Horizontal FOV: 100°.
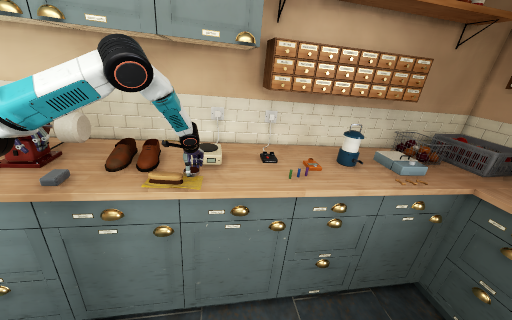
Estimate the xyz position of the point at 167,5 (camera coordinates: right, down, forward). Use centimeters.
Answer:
(-36.3, -63.4, 88.9)

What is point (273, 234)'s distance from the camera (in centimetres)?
114.5

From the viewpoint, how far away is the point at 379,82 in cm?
132.1

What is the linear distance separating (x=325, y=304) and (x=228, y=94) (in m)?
1.53

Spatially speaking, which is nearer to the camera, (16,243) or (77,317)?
(16,243)

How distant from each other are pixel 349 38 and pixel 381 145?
860 millimetres

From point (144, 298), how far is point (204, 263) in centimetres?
38.9

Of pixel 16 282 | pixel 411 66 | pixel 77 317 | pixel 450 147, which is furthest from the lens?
pixel 450 147

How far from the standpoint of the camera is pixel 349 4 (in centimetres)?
129.3

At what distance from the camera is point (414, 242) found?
1.38 m

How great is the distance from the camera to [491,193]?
1175mm

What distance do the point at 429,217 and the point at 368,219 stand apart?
1.374ft

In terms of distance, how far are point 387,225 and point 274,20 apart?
1367 mm

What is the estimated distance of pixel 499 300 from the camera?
1130mm

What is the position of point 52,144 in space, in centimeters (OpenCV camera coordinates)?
(-113.0, -8.6, 120.4)

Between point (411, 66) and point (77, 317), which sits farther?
point (411, 66)

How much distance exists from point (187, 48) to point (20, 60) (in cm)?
85.2

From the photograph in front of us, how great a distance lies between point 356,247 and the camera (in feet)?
4.25

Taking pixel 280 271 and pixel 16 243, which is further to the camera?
pixel 280 271

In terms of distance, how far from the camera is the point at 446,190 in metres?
1.17

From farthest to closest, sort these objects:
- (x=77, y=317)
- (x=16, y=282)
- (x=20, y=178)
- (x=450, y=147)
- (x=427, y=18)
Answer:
(x=450, y=147) > (x=427, y=18) > (x=77, y=317) > (x=16, y=282) > (x=20, y=178)

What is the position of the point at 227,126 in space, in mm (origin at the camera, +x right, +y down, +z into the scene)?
(-192, -226, 1461)

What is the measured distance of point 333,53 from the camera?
3.951 ft
